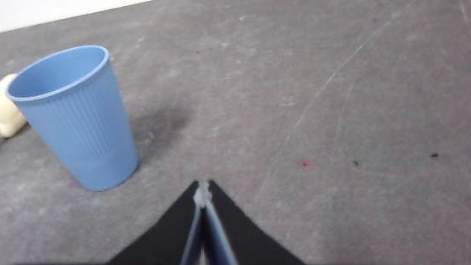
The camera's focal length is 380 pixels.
Q1. What's the physical length of the cup at 66,94?
A1. About 0.122 m.

Q2. gripper aperture needed for the cup at 66,94?
A2. About 0.068 m.

Q3. how far away is the cup at 66,94 from the camera in this shot
A3. About 0.273 m.

